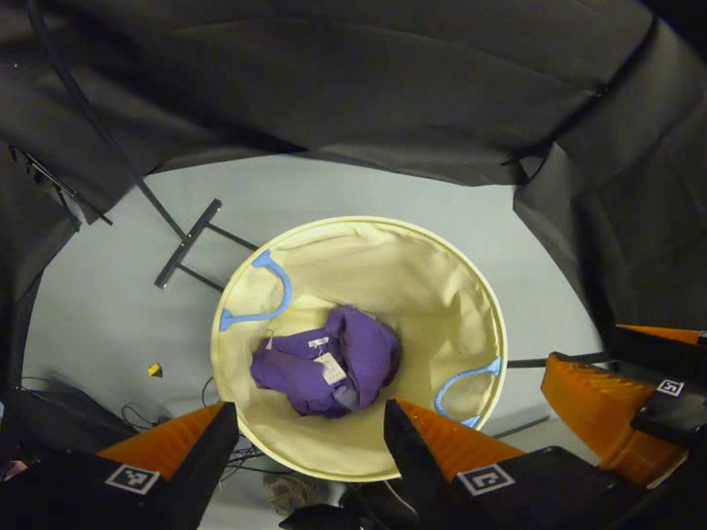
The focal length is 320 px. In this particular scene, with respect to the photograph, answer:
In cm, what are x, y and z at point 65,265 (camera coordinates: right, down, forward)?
(-95.0, 0.4, 70.6)

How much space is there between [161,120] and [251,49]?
0.329 m

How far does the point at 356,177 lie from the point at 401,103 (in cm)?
38.1

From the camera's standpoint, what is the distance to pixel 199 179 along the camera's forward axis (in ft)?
3.042

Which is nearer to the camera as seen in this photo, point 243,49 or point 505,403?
point 243,49

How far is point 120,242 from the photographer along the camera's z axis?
0.798 metres

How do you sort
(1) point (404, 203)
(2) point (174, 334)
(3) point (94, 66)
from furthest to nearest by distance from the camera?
(1) point (404, 203) → (2) point (174, 334) → (3) point (94, 66)

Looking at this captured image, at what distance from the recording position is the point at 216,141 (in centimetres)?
72.4

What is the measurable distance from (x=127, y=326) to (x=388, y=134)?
95.8cm

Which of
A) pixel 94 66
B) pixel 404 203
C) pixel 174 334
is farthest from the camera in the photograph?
pixel 404 203

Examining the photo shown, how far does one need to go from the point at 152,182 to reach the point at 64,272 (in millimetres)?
482

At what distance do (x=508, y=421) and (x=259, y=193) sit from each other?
1147 millimetres

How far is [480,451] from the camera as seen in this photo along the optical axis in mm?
93

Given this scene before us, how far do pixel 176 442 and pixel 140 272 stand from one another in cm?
90.4

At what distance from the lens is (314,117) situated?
676 millimetres

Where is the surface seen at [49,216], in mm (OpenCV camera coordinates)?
(-989, -183, 641)

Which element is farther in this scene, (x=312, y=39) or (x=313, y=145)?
(x=313, y=145)

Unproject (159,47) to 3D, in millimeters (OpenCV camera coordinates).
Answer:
(-371, -511, 386)

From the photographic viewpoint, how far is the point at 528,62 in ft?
1.514

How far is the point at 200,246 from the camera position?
87.3cm

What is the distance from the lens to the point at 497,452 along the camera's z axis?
0.089 m

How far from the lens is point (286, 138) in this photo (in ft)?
2.440

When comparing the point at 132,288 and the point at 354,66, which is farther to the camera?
the point at 132,288
